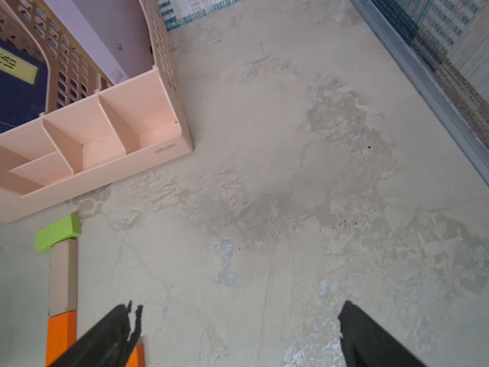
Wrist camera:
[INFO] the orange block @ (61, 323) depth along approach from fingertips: 4.7 in.
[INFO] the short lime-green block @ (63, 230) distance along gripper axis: 7.9 in.
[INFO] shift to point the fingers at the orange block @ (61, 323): Left by 8.6 in, down by 6.7 in.
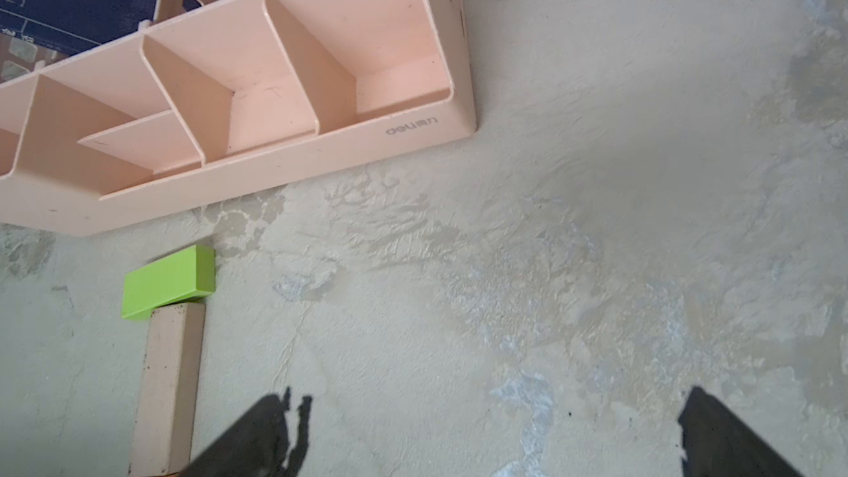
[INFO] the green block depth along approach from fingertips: 6.5 in.
